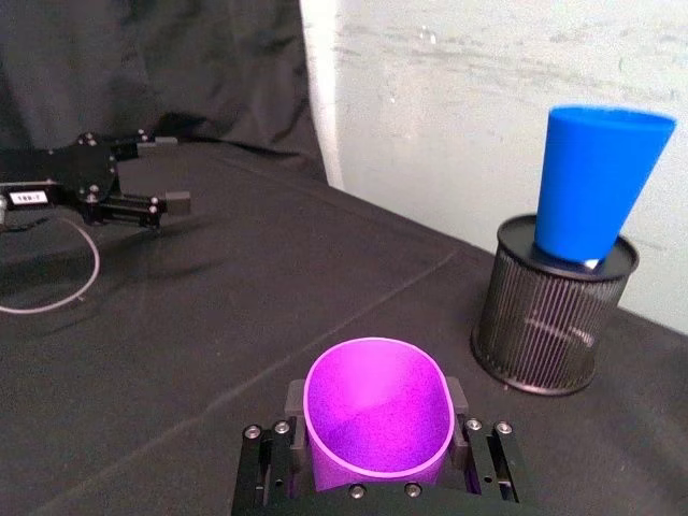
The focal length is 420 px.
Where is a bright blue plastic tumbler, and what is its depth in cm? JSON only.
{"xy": [603, 151], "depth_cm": 21.6}
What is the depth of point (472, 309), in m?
0.372
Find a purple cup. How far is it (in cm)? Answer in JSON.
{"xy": [378, 409], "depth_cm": 17.3}
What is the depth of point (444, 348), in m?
0.328
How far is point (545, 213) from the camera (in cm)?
25.7
